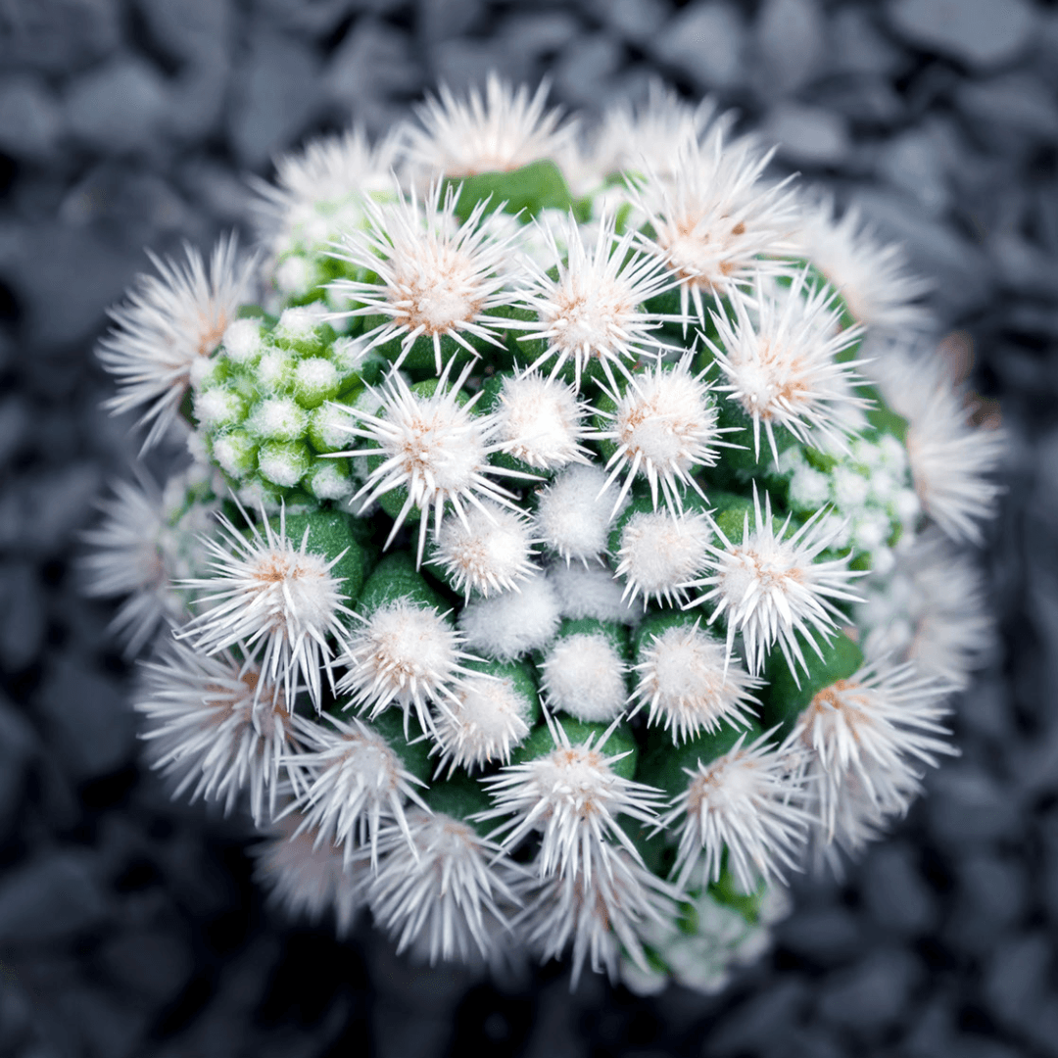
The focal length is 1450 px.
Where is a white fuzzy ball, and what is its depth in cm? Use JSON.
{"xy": [512, 620], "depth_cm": 7.3}
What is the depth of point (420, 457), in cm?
7.0
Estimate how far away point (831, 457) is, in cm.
7.8
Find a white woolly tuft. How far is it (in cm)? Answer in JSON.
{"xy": [425, 273], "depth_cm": 7.2}
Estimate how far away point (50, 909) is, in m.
0.105
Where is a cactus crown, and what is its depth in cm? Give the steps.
Location: (547, 536)
Edge pixels: (280, 168), (801, 859)
Span in the image = sqrt((801 - 280)**2 + (859 - 168)**2) = 865 px
Actual span ~ 4.6 cm
Depth = focal length * actual span / span in the image = 1450 * 4.6 / 865 = 7.7 cm
